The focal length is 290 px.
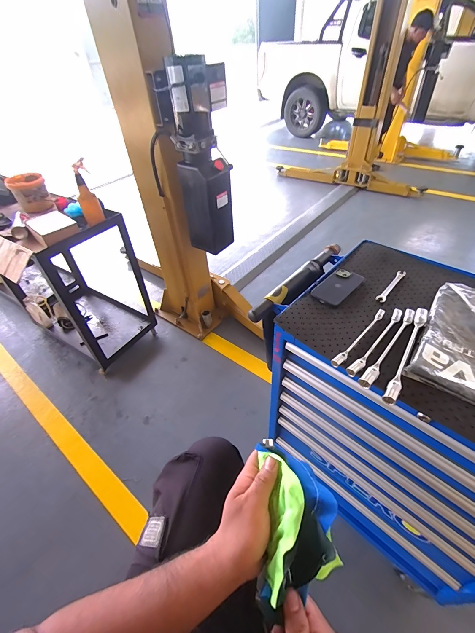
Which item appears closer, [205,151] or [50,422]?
[205,151]

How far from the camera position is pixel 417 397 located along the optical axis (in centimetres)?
51.1

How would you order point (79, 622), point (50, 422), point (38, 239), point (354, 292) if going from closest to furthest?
point (79, 622) < point (354, 292) < point (38, 239) < point (50, 422)

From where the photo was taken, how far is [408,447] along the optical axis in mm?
686

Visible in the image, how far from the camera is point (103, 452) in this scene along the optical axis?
57.52 inches

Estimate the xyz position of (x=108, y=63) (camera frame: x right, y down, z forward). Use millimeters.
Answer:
(-529, -1038, 1170)

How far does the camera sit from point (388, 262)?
0.815 meters

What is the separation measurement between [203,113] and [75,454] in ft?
5.445

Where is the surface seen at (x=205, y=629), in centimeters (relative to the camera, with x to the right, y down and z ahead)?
(-4.7, 45.7, 41.6)

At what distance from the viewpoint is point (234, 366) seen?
5.641 feet

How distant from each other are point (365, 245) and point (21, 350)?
2288 mm

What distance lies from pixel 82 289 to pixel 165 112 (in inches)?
68.81

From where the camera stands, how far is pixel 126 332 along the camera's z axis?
6.611 ft

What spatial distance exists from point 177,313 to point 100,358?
0.579 meters

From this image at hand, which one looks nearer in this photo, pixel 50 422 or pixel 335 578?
pixel 335 578

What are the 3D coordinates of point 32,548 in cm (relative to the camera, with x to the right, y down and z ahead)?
(-90.1, 101.9, 125.6)

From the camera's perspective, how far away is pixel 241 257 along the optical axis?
2.635 meters

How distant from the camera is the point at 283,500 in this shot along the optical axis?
1.020 ft

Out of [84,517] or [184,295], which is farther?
[184,295]

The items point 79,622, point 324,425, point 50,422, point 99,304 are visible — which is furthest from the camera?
point 99,304

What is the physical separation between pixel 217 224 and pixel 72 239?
69.1 centimetres

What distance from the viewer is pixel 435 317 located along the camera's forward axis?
622 millimetres

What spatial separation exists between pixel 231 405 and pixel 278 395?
28.89 inches
